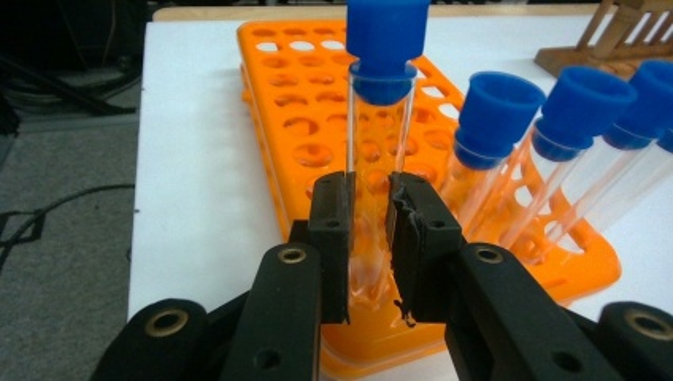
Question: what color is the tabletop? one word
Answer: white

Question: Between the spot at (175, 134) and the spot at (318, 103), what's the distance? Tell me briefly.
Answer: Roughly 10.9 cm.

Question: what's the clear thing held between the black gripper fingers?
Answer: it's a test tube with a blue stopper.

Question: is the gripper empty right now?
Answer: no, it's holding something

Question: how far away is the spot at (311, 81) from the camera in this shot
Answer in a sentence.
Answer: It's about 21.1 cm away.

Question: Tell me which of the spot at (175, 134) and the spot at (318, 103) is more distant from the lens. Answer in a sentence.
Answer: The spot at (175, 134) is deeper.

